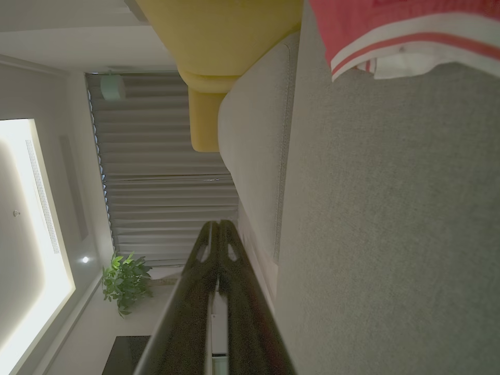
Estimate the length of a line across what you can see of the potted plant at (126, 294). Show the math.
Real size ≈ 69.8 cm
Opposite edges: (125, 260), (128, 314)
Size in pixels = √((128 − 125)² + (314 − 260)²) = 54 px
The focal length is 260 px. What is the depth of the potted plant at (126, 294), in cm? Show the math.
Depth = focal length × real size / size in pixels = 260 × 69.8 / 54 = 336.1 cm
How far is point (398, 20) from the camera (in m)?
0.117
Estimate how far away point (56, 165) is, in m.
3.072
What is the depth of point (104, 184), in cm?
368.9
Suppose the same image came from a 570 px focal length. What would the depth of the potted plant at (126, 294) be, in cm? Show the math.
Depth = focal length × real size / size in pixels = 570 × 69.8 / 54 = 736.8 cm
